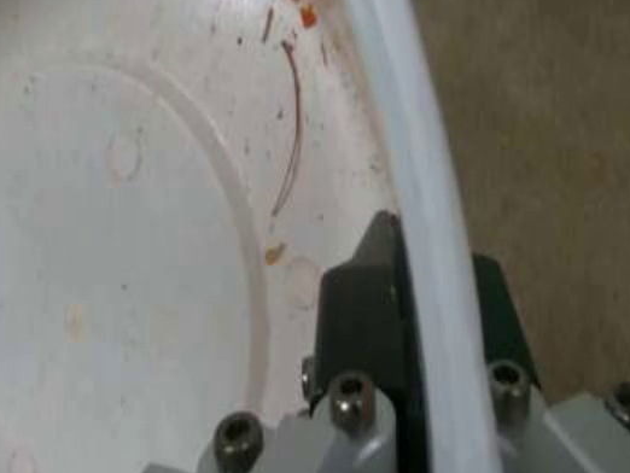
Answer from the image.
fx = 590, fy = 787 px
1. Please report the distance between the lens and the surface at [133, 173].
Around 18.1 cm.
2. Distance from camera: which is greater, the surface at [611, 208] or the surface at [298, 220]?
The surface at [611, 208].
3. Out of the surface at [565, 136] and the surface at [255, 105], which is closer in?
The surface at [255, 105].
4. Please tell me the depth of the surface at [263, 182] as seen from the camera.
Around 17.2 cm.
